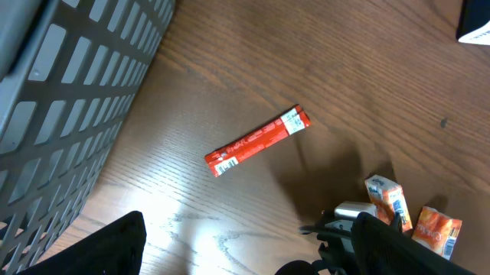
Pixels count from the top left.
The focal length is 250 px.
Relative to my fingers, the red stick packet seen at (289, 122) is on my right.
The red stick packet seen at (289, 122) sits thirty-six centimetres from the camera.
